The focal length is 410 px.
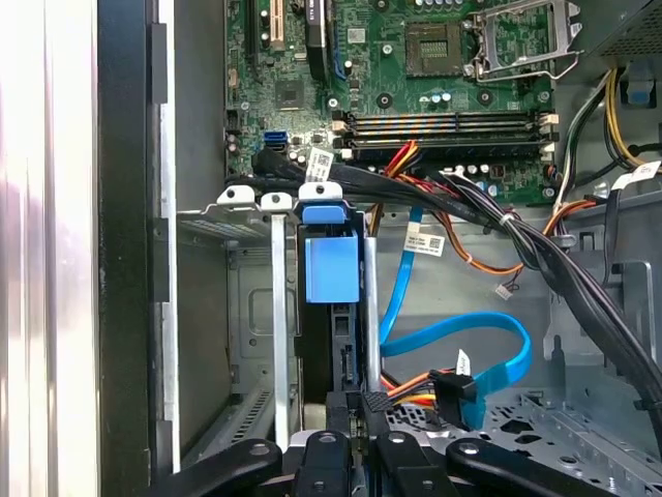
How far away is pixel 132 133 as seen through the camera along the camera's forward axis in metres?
0.150

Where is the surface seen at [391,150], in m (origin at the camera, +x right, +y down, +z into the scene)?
(0.045, -0.073, 0.293)

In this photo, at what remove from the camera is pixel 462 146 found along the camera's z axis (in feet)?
0.918

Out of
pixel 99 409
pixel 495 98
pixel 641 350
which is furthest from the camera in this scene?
pixel 495 98

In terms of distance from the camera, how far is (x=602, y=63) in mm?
284

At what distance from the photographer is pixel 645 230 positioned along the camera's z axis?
21.4cm

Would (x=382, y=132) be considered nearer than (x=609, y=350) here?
No

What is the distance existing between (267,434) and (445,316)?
16.3cm

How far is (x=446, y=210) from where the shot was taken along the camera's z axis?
247 mm

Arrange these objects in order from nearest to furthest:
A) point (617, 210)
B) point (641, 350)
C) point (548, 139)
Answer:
point (641, 350)
point (617, 210)
point (548, 139)

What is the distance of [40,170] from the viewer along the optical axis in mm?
334

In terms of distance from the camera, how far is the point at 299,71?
311 millimetres

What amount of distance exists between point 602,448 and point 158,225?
0.262 m

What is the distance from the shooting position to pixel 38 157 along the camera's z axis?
1.095ft

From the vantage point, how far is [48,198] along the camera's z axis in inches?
13.11

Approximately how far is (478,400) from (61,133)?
36.8cm

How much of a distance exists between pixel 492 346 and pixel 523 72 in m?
0.205

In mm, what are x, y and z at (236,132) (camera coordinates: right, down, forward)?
(-69, -90, 305)

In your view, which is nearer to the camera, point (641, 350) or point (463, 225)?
point (641, 350)

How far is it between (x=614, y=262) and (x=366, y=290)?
166 millimetres

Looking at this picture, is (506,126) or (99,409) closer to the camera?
(99,409)

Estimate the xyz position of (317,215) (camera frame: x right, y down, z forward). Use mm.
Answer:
(-5, -15, 163)

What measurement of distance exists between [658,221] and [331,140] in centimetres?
20.6
